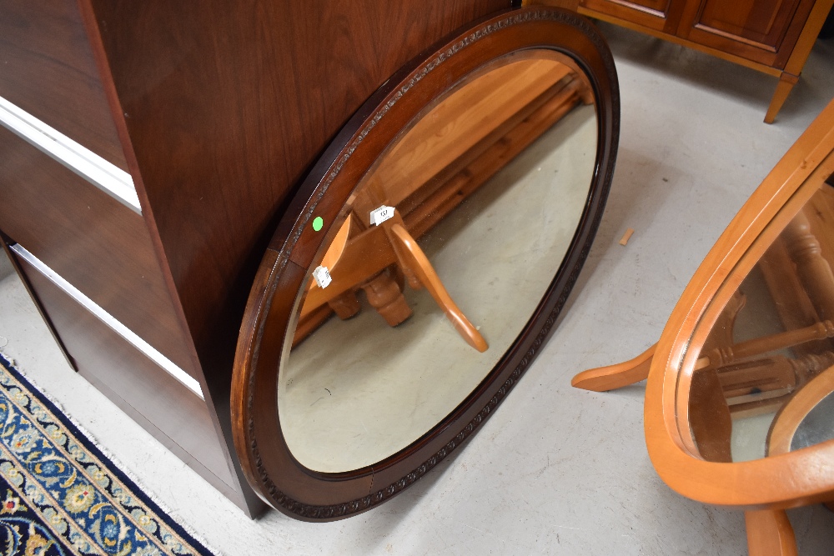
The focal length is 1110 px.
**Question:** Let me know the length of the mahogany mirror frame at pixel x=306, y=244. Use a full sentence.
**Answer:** At full length, the mahogany mirror frame at pixel x=306, y=244 measures close to 0.73 m.

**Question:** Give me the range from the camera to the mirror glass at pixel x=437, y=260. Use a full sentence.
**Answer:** From where the picture was taken, the mirror glass at pixel x=437, y=260 is about 1.59 m away.

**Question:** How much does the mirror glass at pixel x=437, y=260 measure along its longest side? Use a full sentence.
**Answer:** A ruler laid along the mirror glass at pixel x=437, y=260 would read about 0.69 m.

